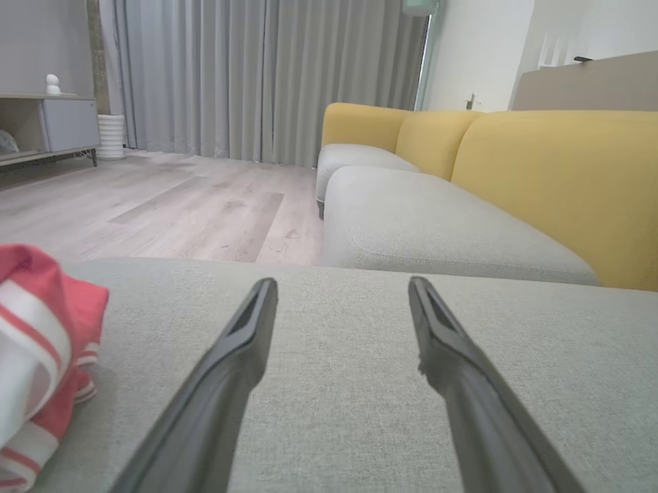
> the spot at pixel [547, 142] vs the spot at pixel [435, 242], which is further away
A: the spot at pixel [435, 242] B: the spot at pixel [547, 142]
B
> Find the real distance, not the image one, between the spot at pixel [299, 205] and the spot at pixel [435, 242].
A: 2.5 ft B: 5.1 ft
B
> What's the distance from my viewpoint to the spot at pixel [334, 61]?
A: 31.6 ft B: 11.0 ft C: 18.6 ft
B
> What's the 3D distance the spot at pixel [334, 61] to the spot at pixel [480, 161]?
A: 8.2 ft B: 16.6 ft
A
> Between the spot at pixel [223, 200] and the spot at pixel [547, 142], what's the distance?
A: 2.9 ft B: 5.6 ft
B
